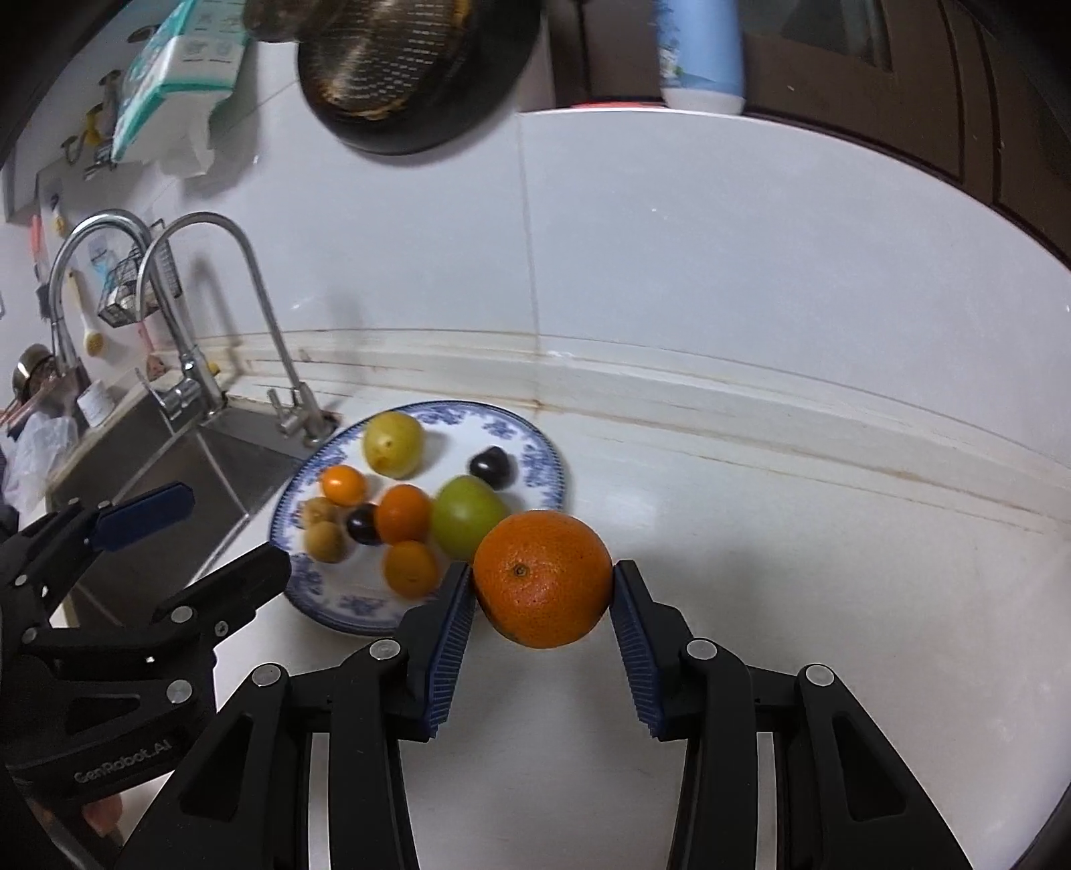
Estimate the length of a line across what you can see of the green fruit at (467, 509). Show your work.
Physical size ≈ 4.4 cm
Endpoints: (439, 545), (488, 485)
Size in the image = √((488 − 439)² + (545 − 485)²) = 77 px
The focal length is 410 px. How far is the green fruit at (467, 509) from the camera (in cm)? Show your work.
Depth = focal length × physical size ÷ size in the image = 410 × 4.4 ÷ 77 = 23.4 cm
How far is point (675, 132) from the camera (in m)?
0.192
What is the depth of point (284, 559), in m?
0.118
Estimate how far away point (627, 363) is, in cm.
32.0
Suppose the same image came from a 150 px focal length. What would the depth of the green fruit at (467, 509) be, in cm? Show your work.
Depth = focal length × physical size ÷ size in the image = 150 × 4.4 ÷ 77 = 8.6 cm
